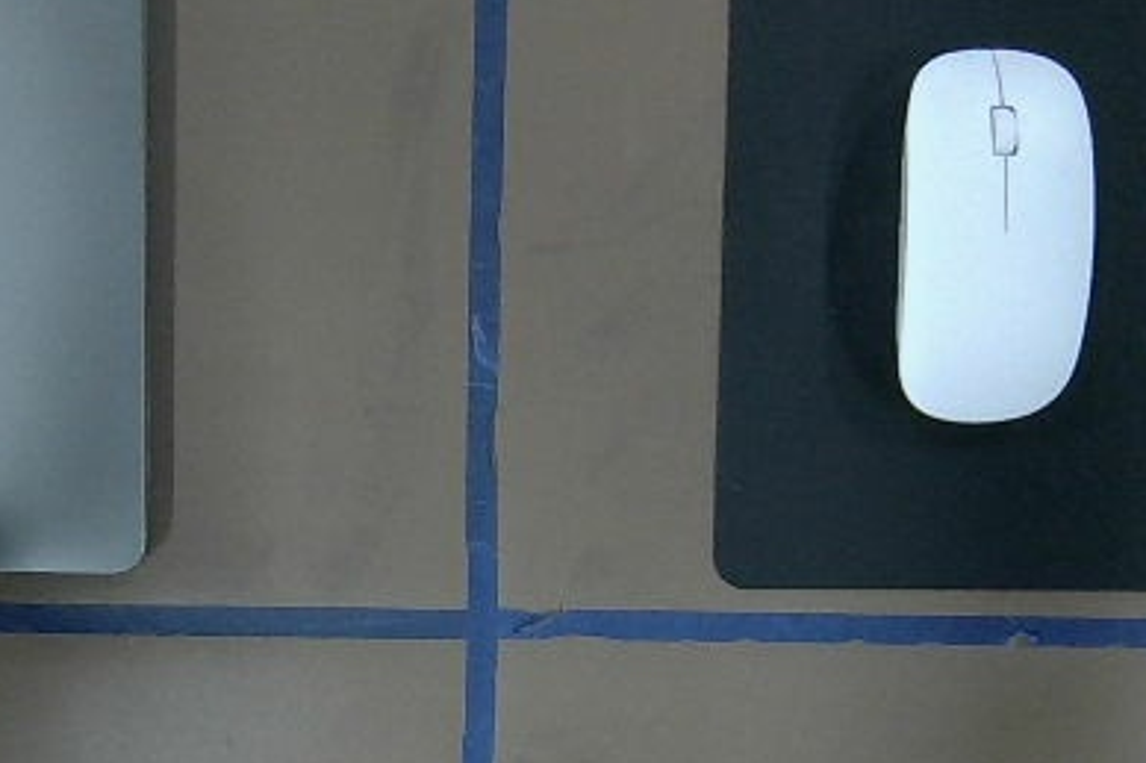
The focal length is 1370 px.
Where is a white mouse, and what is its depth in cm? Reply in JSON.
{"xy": [1000, 145], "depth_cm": 40.5}
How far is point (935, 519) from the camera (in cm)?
44.3
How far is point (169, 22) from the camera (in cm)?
41.8
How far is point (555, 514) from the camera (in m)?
0.44
